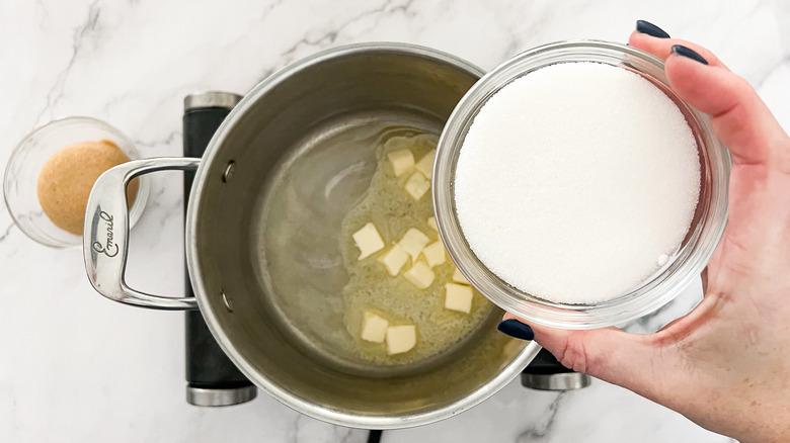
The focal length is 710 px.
* **width of the white granulated sugar @ x=576, y=182 in scene:** 10.7 cm
* **nearest pick (the white granulated sugar @ x=576, y=182, the pot rim @ x=203, y=291):** The white granulated sugar
* **width across the pot rim @ x=203, y=291:** 19.2 cm
* **the small glass bowl @ x=657, y=281 width, estimated:** 13.3 cm
